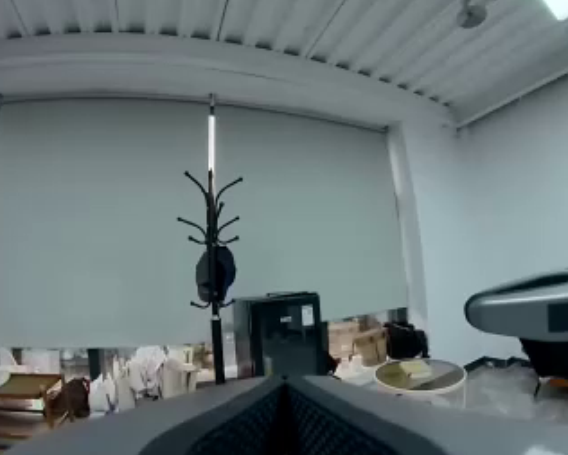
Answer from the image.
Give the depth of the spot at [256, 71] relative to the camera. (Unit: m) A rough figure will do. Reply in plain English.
The spot at [256, 71] has a depth from the camera of 1.96 metres.
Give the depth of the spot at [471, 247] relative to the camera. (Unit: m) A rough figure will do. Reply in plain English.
The spot at [471, 247] has a depth from the camera of 2.62 metres.
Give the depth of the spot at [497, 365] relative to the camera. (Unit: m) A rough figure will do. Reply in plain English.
The spot at [497, 365] has a depth from the camera of 2.25 metres.
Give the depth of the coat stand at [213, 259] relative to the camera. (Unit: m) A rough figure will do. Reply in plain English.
The coat stand at [213, 259] has a depth from the camera of 1.33 metres.
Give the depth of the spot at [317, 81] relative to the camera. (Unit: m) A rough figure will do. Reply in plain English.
The spot at [317, 81] has a depth from the camera of 2.15 metres.
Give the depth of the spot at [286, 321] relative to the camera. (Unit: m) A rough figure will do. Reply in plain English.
The spot at [286, 321] has a depth from the camera of 1.33 metres.
